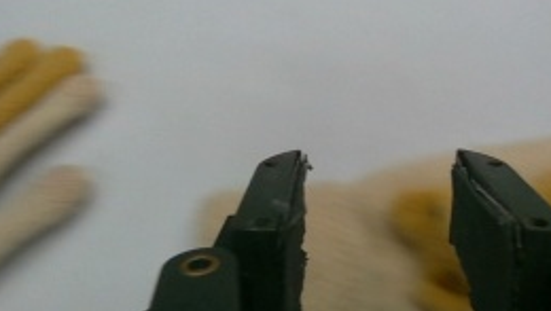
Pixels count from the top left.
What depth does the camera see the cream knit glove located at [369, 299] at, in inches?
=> Around 5.2 in
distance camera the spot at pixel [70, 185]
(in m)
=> Around 0.196 m
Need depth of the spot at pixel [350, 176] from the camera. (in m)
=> Around 0.181 m
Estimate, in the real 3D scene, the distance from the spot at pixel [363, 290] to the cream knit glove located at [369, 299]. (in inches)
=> Around 0.2 in
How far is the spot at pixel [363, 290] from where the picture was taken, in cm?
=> Around 13.1 cm
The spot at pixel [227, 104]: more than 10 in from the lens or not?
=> No
